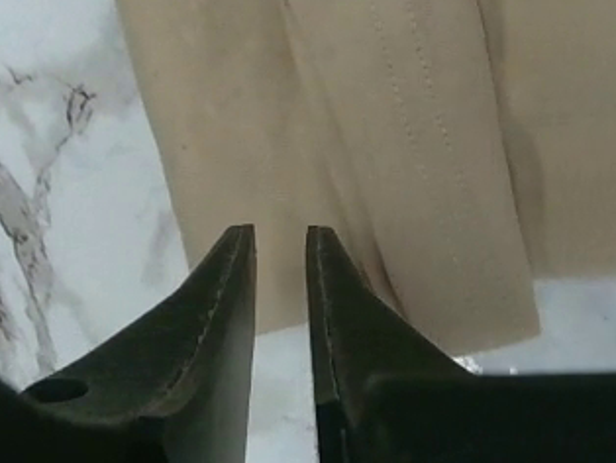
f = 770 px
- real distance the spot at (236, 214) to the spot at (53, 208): 7.6 centimeters.
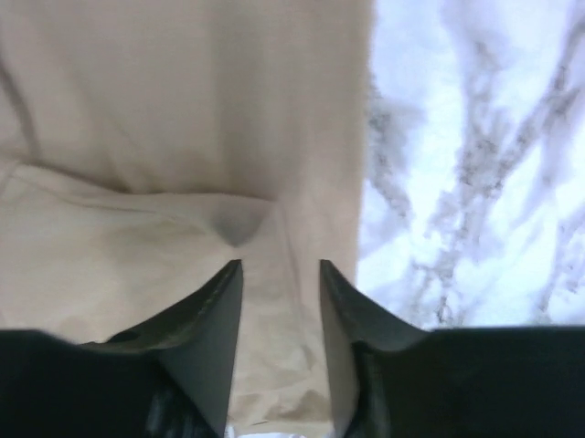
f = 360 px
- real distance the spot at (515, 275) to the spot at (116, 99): 28.4 centimeters.
